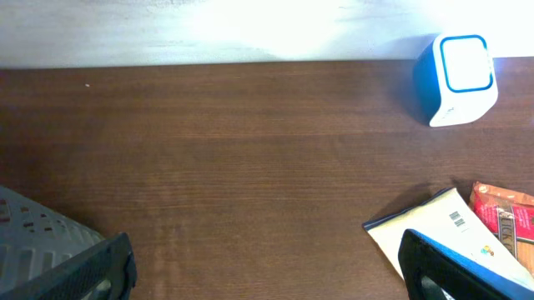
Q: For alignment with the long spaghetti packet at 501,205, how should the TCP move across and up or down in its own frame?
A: 31.6 cm to the right / 15.3 cm down.
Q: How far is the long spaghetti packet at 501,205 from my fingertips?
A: 41.6 cm.
